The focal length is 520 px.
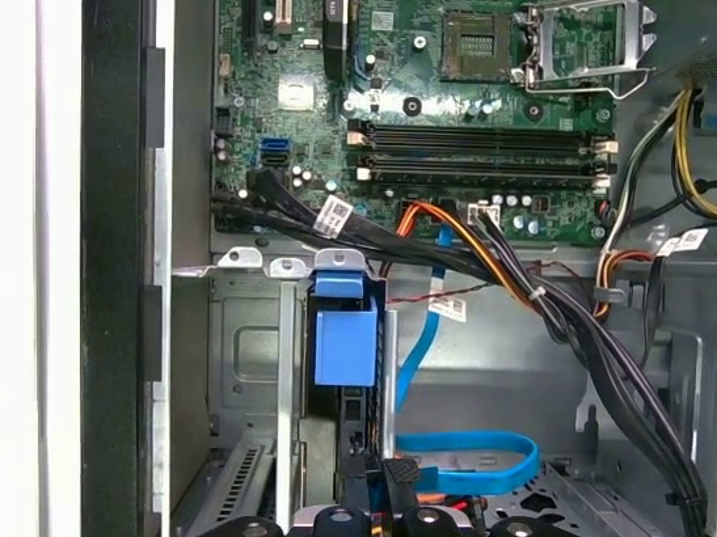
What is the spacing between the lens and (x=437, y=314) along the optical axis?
0.912 ft

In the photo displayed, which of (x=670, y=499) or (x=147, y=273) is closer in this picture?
(x=147, y=273)

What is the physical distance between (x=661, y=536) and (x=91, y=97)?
32.1 cm

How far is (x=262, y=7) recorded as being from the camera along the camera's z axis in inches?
12.29

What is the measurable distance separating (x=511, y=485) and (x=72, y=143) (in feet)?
0.59

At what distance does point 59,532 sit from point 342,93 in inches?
10.42

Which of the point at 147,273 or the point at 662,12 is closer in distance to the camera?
the point at 147,273

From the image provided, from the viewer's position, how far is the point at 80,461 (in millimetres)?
162

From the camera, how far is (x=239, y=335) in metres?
0.33

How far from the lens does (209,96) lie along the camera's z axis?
30.3 centimetres

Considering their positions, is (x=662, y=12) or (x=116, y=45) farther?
(x=662, y=12)

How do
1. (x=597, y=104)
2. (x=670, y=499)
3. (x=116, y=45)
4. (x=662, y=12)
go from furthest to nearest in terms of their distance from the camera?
(x=597, y=104)
(x=662, y=12)
(x=670, y=499)
(x=116, y=45)

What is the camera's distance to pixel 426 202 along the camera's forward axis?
11.57 inches

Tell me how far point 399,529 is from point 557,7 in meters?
0.32

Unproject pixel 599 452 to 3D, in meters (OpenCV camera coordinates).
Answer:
(0.155, 0.118, 0.332)

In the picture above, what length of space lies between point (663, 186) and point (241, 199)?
0.880ft

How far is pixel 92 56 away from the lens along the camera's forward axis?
0.524 ft

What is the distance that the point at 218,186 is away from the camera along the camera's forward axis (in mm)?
315

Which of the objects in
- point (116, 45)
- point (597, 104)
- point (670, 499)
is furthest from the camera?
point (597, 104)

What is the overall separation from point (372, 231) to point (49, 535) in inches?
7.04

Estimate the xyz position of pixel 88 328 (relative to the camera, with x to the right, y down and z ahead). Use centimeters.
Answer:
(-8.6, 1.9, 16.1)

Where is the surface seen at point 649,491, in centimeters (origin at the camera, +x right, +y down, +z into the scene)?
(15.9, 12.3, 28.3)

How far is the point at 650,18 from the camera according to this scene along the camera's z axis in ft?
0.98
